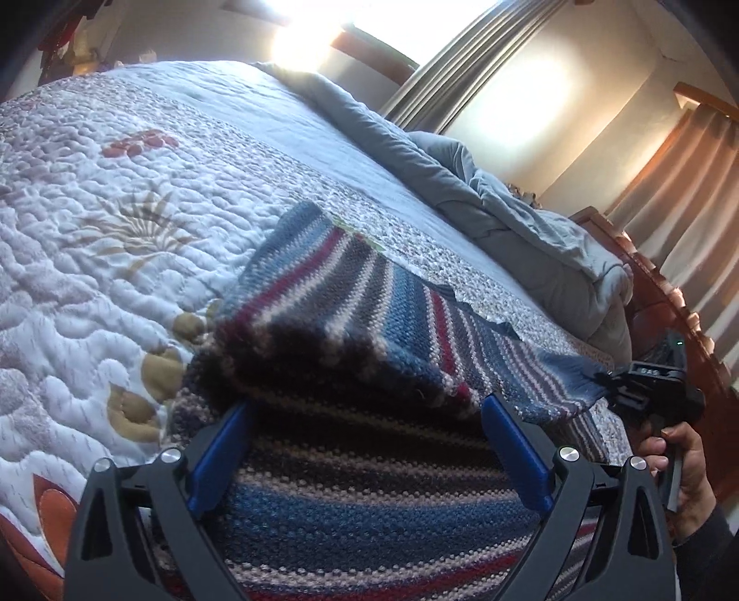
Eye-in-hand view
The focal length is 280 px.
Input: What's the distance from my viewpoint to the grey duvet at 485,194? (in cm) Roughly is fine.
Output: 73 cm.
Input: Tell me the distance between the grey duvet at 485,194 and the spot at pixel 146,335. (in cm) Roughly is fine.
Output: 84 cm.
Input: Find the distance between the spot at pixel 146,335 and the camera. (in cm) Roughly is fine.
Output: 10 cm.
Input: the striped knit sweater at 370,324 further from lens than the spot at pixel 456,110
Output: No.
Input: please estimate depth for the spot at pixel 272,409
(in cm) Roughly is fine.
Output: 11 cm.
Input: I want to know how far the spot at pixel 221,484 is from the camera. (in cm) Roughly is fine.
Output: 7 cm.
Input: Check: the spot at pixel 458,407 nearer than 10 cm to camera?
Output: No.
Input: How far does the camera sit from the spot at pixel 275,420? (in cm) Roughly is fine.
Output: 11 cm.
